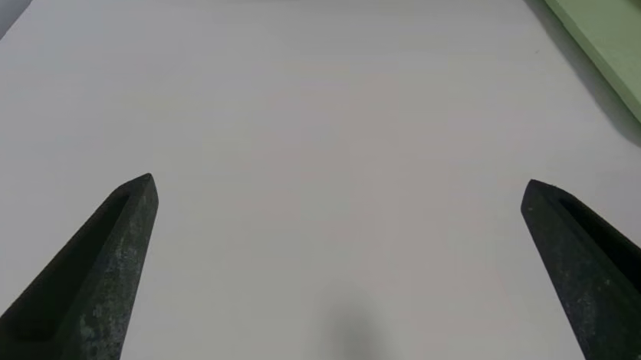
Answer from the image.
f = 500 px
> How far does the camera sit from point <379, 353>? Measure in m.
0.188
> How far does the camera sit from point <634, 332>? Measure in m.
0.081
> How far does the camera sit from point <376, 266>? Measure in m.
0.218
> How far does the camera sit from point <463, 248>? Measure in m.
0.223
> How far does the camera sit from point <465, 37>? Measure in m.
0.359
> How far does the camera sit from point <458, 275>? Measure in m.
0.213
